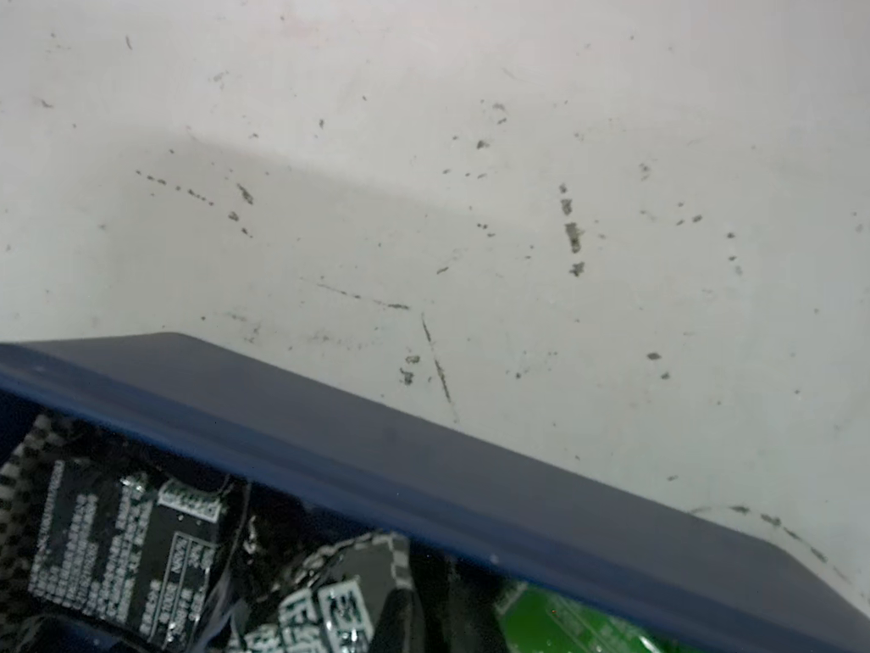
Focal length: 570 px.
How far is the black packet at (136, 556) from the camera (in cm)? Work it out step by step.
Actual size ≈ 4.4 cm
Opposite edges: (40, 525), (227, 586)
Size in pixels = sqrt((227 - 40)^2 + (586 - 525)^2) = 197 px
Depth = focal length * actual size / size in pixels = 570 * 4.4 / 197 = 12.7 cm
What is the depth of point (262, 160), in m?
0.143
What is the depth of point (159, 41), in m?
0.147
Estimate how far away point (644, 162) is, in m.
0.134
